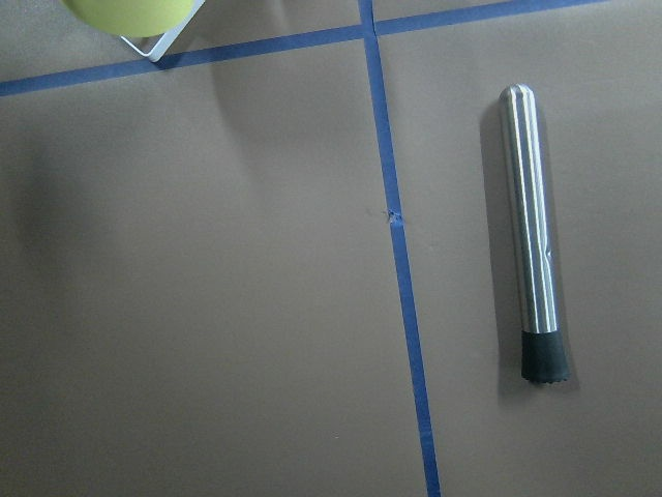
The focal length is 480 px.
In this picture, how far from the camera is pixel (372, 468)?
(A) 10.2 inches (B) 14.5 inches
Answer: (B) 14.5 inches
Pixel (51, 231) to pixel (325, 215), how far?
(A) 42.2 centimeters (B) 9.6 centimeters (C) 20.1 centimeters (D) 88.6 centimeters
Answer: (C) 20.1 centimeters
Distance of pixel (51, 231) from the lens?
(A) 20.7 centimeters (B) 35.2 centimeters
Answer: (B) 35.2 centimeters
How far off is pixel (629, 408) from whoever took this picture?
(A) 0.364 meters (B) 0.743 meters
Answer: (A) 0.364 meters
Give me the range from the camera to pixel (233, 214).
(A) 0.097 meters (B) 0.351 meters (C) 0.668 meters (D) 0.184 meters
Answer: (B) 0.351 meters
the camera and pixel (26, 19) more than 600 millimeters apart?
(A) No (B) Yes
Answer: (A) No
